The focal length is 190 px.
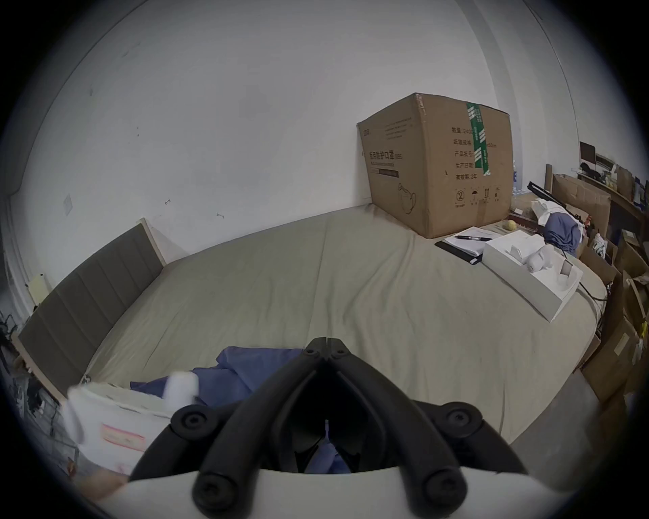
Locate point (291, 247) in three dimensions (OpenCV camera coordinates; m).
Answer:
(-0.132, -0.051, 0.776)

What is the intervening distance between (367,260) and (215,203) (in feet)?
3.13

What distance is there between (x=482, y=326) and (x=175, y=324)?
2.654 feet

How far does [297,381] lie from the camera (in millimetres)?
69

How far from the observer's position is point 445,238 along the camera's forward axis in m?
0.56

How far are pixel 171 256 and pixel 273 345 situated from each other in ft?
4.05

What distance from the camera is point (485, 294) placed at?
33.9 centimetres

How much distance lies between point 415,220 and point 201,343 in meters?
0.80

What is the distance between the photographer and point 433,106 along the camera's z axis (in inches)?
15.71

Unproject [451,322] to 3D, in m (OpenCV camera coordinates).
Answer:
(0.250, 0.123, 0.313)

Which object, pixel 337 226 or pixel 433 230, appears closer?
pixel 433 230

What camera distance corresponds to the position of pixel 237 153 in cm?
89.8

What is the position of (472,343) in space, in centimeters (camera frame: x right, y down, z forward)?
(26.7, 15.1, 25.8)

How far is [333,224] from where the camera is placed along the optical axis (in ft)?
2.97

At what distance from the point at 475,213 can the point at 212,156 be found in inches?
51.76

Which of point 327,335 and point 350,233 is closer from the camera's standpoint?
point 327,335

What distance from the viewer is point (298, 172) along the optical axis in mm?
1008

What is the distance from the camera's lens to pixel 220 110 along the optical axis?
2.478 feet

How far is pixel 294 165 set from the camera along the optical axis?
984mm

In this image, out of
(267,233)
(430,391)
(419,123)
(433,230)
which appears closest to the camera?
(430,391)

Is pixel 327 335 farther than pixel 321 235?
No

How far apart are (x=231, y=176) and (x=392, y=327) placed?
108.3cm

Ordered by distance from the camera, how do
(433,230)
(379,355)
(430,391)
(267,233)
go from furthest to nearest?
(267,233) → (433,230) → (379,355) → (430,391)
